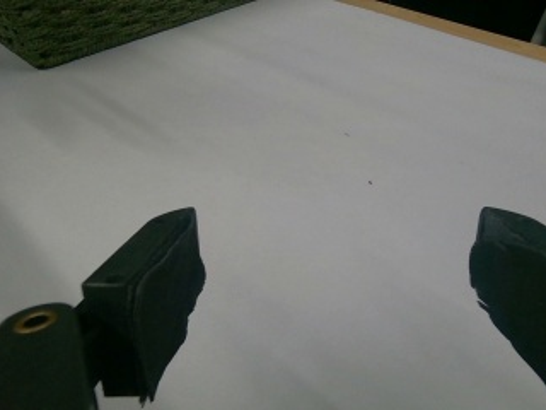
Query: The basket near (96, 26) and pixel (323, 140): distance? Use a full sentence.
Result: Pixel (323, 140) lies at a distance from the basket near (96, 26) of about 246 millimetres.
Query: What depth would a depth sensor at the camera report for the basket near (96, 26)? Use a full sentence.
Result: The basket near (96, 26) has a depth from the camera of 348 millimetres.
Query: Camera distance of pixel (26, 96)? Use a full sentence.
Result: From the viewpoint of this photo, pixel (26, 96) is 304 millimetres away.
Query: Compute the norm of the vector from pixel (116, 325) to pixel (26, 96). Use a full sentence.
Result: The vector from pixel (116, 325) to pixel (26, 96) has a length of 308 millimetres.
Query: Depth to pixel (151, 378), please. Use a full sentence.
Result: Pixel (151, 378) has a depth from the camera of 69 millimetres.
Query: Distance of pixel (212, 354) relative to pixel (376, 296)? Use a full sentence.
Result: The Euclidean distance from pixel (376, 296) to pixel (212, 354) measures 78 millimetres.
